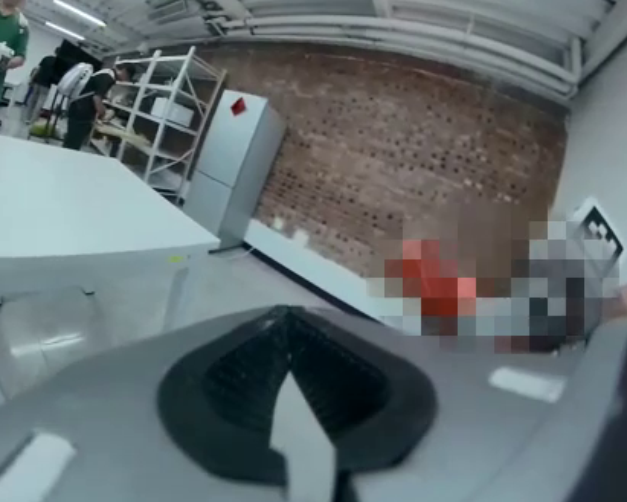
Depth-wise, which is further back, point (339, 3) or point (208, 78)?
Point (208, 78) sits farther back.

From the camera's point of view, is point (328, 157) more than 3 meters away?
no

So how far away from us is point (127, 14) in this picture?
Close to 1.89 meters.

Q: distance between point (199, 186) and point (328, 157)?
Looks like 1.24 meters.

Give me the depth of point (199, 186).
Looks like 1.85 meters.

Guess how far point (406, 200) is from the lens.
Point (406, 200) sits about 1.84 meters away.

